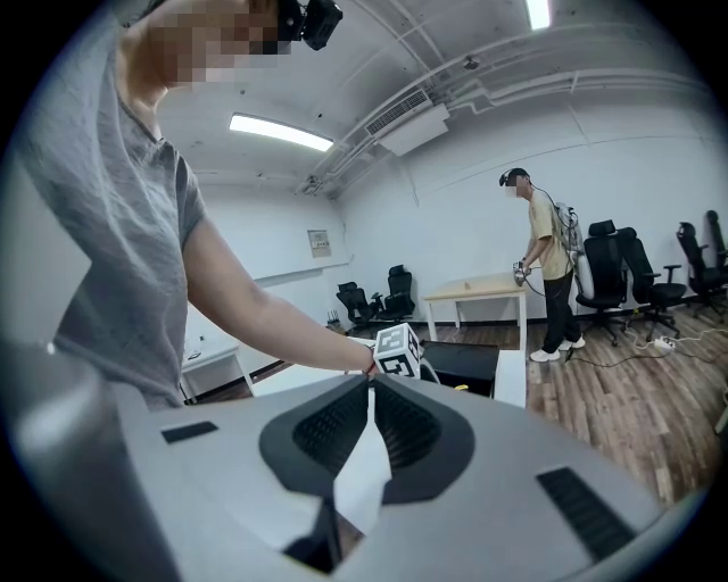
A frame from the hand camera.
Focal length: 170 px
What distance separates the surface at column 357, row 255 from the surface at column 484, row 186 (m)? 2.45m
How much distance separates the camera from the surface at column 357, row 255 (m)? Somewhere near 3.43m.
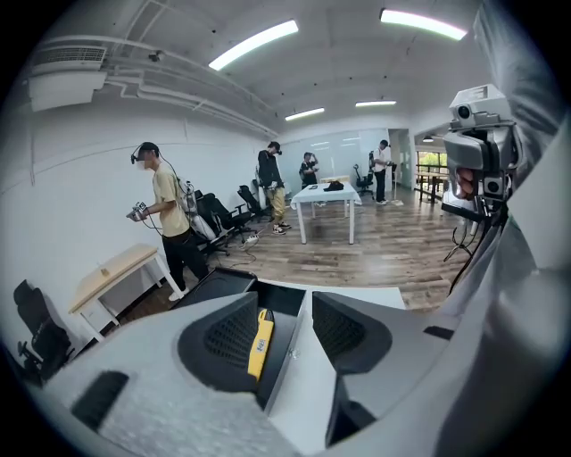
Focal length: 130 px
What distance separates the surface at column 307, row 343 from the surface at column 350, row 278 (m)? 1.25m
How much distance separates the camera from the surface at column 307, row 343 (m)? Somewhere near 0.21m.
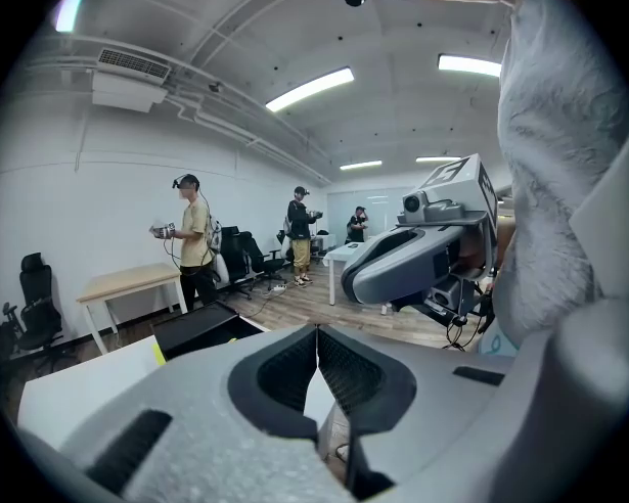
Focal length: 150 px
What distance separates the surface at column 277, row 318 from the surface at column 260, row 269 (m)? 1.27m
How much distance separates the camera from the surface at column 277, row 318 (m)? Somewhere near 1.81m.
